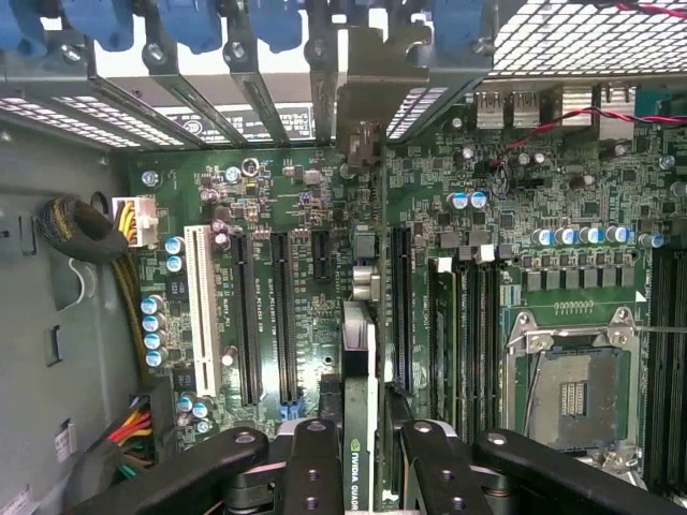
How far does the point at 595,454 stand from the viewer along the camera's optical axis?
0.236 m

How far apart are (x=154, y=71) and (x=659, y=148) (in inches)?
9.72

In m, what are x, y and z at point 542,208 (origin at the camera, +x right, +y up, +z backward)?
(0.106, 0.029, -0.223)

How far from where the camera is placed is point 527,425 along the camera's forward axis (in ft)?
0.690

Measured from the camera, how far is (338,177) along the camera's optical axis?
217 mm

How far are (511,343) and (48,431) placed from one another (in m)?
0.215

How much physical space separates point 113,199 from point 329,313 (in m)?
0.117

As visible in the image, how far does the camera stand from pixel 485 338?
8.94 inches

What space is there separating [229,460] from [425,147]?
17.6cm

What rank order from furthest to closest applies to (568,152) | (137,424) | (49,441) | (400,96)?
(568,152) → (137,424) → (49,441) → (400,96)

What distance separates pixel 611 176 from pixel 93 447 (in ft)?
0.915

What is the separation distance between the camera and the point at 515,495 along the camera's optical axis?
0.090 meters

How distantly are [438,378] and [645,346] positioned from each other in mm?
119

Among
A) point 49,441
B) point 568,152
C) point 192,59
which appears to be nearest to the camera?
point 192,59

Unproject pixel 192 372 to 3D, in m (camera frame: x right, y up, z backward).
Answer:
(-0.078, -0.058, -0.219)

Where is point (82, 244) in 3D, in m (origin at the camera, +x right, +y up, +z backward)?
(-0.096, 0.007, -0.155)

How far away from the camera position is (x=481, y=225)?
222mm

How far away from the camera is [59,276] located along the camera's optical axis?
0.166 meters

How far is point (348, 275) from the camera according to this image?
22.2 centimetres

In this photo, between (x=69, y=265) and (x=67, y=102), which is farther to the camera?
(x=69, y=265)

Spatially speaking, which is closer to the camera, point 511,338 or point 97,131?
point 97,131

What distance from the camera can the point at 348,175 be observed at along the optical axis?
21.7 cm

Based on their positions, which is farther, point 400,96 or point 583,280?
point 583,280
